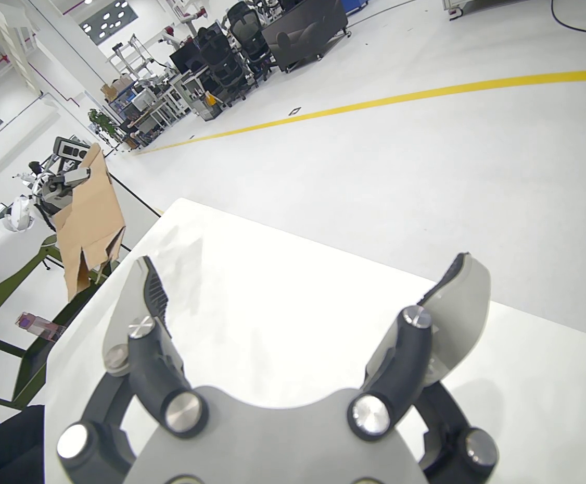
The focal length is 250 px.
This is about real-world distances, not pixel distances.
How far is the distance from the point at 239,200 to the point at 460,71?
1.70m

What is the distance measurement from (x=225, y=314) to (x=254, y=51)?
11.640ft

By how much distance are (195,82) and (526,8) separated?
3360 millimetres

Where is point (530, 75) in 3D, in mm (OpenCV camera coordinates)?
(1248, -869, 1172)

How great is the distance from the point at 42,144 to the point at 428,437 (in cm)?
677.5

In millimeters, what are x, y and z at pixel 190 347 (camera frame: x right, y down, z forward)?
(-159, 160, 372)

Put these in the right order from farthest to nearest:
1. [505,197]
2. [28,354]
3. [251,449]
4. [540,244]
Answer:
[28,354] > [505,197] > [540,244] > [251,449]

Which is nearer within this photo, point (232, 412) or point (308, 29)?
point (232, 412)

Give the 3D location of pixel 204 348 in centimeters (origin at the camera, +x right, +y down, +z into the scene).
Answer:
(-13.1, 15.4, 35.7)

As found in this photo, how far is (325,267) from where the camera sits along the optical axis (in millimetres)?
326

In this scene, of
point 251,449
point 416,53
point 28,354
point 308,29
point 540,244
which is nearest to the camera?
point 251,449

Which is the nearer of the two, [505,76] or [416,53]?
[505,76]

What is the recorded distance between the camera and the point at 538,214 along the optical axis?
78.6cm

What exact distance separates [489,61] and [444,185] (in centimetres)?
109.2

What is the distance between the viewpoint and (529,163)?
2.977 ft

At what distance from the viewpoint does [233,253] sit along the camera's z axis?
1.487 feet

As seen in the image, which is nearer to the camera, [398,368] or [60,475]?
[398,368]

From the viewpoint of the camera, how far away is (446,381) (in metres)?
0.19

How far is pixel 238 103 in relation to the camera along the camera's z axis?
11.124ft

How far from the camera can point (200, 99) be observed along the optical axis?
3.23 m

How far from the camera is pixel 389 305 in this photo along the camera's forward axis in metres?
0.25

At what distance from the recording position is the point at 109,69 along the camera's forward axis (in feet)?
14.36

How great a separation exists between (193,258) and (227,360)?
0.26 m
